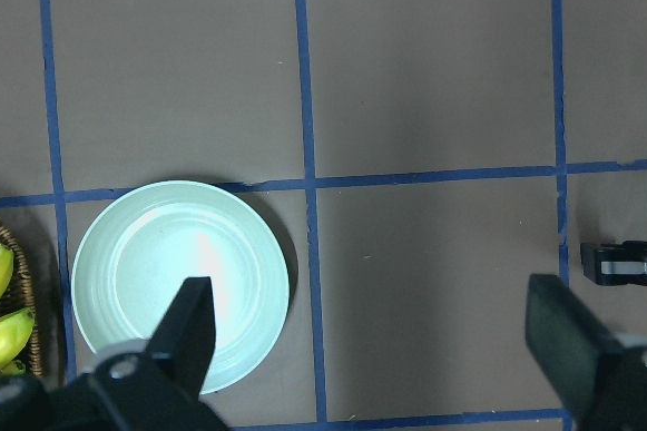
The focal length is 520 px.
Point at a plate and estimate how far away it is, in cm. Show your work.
Location: (170, 231)
Edges: (82, 242), (284, 318)
Size in pixels = √((284 - 82)² + (318 - 242)²) = 216 px
Real size ≈ 19.7 cm
Depth = focal length × real size / size in pixels = 520 × 19.7 / 216 = 47.4 cm
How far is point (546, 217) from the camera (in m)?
0.498
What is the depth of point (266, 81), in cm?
49.2
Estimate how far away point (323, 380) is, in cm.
50.3
